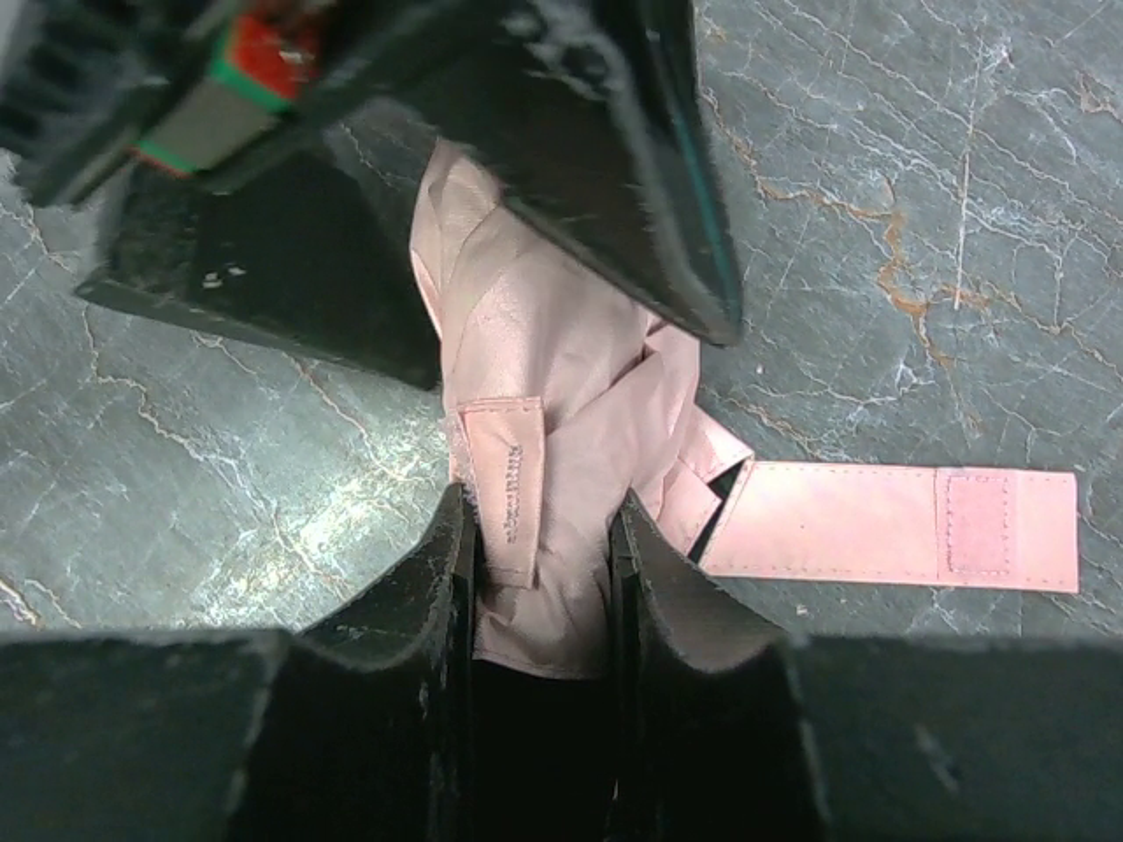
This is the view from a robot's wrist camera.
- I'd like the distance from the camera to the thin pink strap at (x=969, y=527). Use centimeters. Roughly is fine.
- 18 centimeters
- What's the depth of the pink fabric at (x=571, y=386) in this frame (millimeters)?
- 120 millimeters
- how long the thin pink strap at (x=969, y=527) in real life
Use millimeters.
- 91 millimeters
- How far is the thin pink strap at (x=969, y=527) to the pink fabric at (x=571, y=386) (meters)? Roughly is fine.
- 0.12 meters
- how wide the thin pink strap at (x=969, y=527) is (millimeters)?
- 30 millimeters
